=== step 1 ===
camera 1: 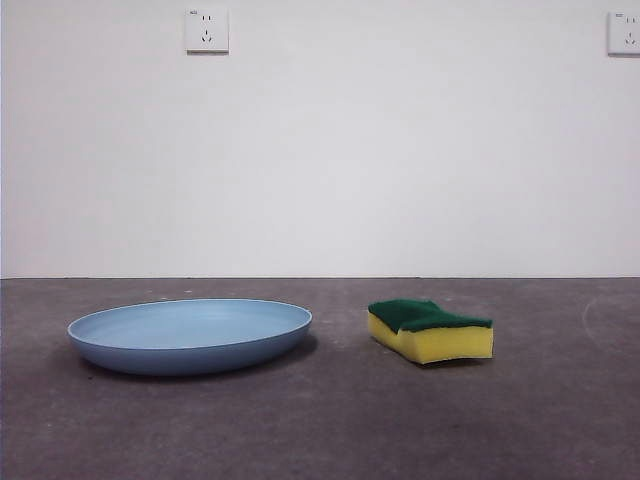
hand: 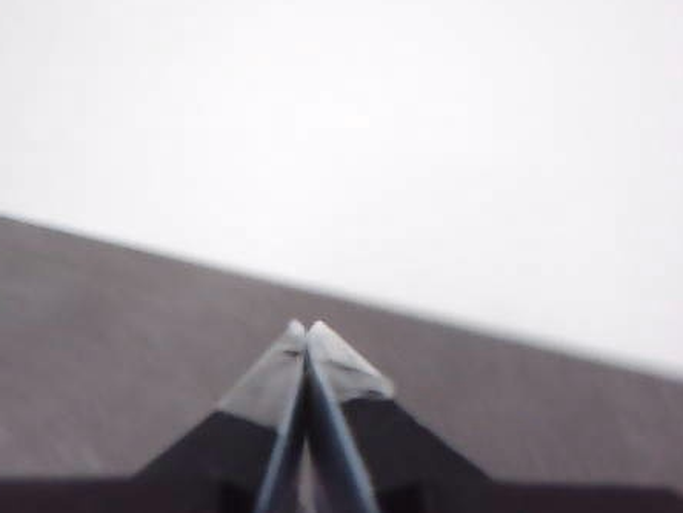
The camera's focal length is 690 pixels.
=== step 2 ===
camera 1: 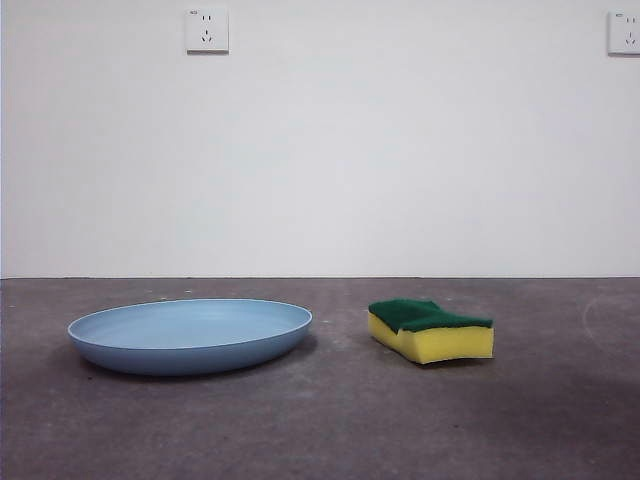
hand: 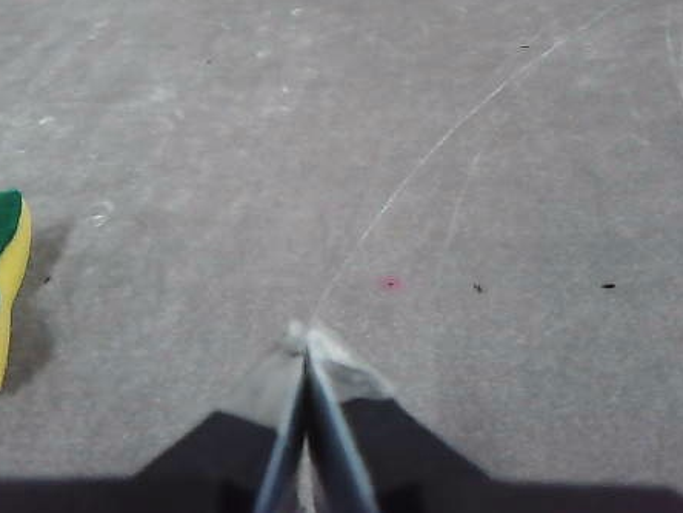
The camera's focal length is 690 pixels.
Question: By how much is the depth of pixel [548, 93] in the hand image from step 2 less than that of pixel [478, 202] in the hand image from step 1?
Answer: 13.3 inches

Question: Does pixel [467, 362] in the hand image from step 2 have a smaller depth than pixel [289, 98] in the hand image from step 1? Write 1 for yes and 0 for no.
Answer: 1

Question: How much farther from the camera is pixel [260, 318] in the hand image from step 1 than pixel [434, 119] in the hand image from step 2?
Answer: 13.5 inches

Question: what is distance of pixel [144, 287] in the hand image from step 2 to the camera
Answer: 12.4 inches

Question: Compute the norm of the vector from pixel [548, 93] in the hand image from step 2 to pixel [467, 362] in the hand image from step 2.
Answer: 9.0 inches

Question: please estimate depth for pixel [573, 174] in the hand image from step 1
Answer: 29.0 inches

